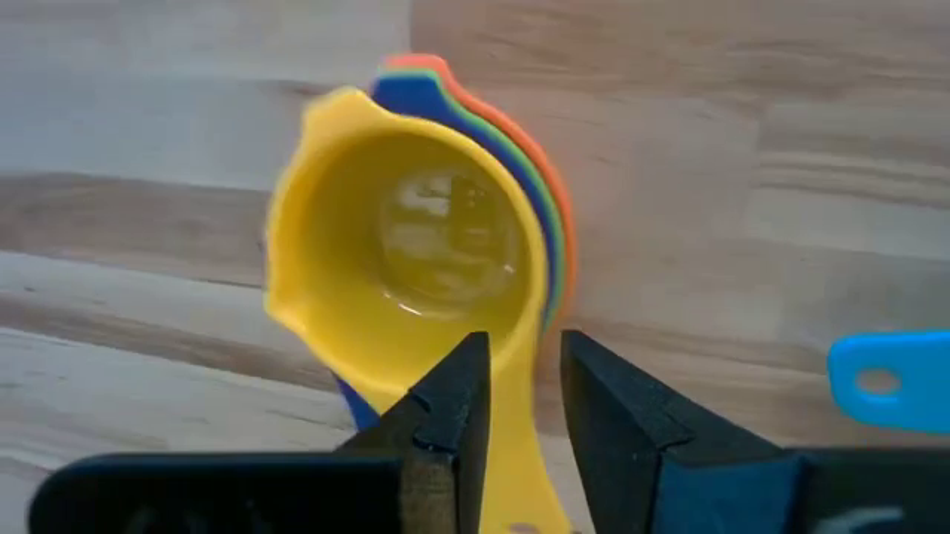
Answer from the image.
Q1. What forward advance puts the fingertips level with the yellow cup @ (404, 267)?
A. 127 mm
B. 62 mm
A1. B

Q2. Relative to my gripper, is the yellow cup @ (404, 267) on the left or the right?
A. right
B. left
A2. B

